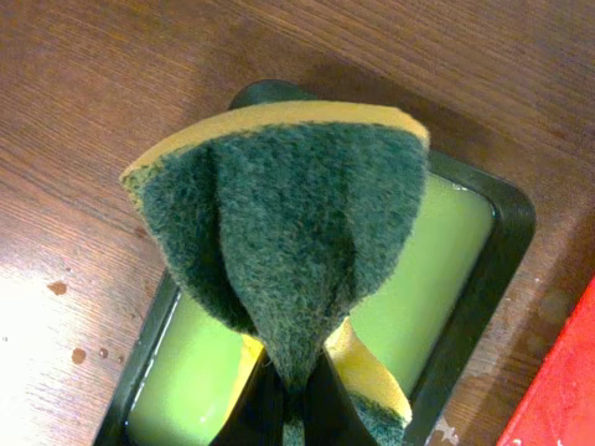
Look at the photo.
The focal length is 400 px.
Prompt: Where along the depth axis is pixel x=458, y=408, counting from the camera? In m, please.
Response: 0.282 meters

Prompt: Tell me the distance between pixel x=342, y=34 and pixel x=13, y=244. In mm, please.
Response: 268 millimeters

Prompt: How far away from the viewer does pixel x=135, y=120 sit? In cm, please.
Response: 27.1 centimeters

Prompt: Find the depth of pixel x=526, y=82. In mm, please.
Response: 262 millimeters

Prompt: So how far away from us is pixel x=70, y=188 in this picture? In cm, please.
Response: 27.6 centimeters

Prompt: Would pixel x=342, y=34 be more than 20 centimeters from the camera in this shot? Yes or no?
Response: yes

